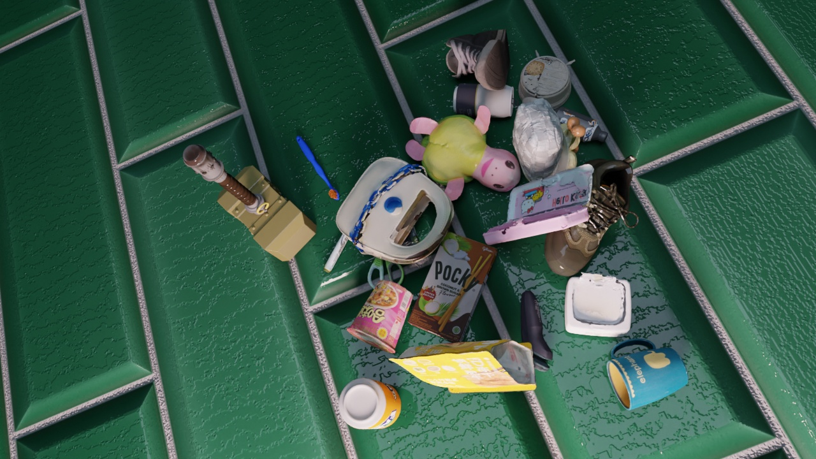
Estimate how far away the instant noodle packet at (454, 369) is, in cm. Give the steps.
Edge pixels: (389, 359), (533, 355)
Real size ≈ 22.9 cm
Size in pixels = √((533 − 389)² + (359 − 355)²) = 144 px
Focal length ≈ 580 px
Depth = focal length × real size / size in pixels = 580 × 22.9 / 144 = 92.2 cm
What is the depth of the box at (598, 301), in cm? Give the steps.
Edge pixels: (564, 304), (631, 304)
Real size ≈ 11.4 cm
Size in pixels = 631 − 564 = 67 px
Depth = focal length × real size / size in pixels = 580 × 11.4 / 67 = 98.7 cm
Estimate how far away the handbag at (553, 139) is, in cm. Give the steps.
Edge pixels: (532, 97), (532, 181)
Real size ≈ 15.2 cm
Size in pixels = 181 − 97 = 84 px
Depth = focal length × real size / size in pixels = 580 × 15.2 / 84 = 105.0 cm
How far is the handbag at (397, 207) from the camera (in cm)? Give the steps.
Edge pixels: (335, 215), (453, 215)
Real size ≈ 22.0 cm
Size in pixels = 453 − 335 = 118 px
Depth = focal length × real size / size in pixels = 580 × 22.0 / 118 = 108.1 cm
